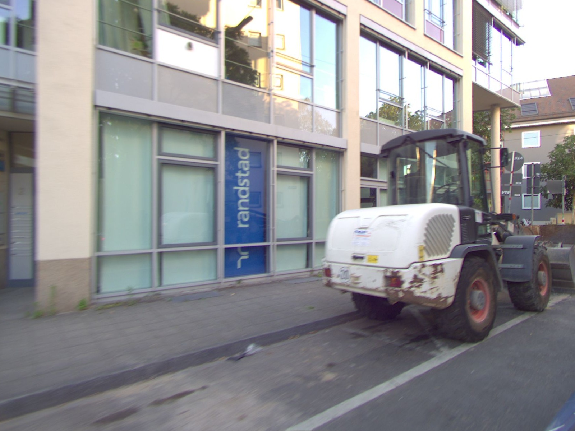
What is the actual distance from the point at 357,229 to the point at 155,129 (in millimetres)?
4064

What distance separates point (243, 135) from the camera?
7.67 m

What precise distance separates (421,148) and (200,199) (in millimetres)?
4201

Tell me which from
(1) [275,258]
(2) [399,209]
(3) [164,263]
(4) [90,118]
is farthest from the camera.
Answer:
(1) [275,258]

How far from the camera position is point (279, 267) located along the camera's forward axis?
8.24 m

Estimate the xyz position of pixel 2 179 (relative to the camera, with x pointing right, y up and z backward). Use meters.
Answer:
(-5.36, 0.66, -6.97)

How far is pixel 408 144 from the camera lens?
497cm

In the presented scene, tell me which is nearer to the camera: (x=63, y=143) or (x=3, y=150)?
(x=63, y=143)

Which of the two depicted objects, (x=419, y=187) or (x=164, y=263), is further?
(x=164, y=263)

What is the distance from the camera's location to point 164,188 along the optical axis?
6703 millimetres

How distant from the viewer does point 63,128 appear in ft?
17.8

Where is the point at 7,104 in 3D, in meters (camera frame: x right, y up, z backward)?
(-5.04, 1.92, -6.63)

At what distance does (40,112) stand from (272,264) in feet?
15.9

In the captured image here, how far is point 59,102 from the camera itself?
5.41 metres

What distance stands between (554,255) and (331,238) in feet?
12.4

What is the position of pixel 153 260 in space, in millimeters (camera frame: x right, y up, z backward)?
(-2385, -775, -6481)

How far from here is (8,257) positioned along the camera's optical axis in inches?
281

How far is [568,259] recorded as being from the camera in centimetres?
650

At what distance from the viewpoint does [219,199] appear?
23.4 feet

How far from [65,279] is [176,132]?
303cm

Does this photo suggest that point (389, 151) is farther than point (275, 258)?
No

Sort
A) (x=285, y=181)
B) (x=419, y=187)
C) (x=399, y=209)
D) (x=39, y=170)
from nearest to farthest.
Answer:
(x=399, y=209)
(x=419, y=187)
(x=39, y=170)
(x=285, y=181)

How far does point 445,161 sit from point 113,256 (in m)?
5.48
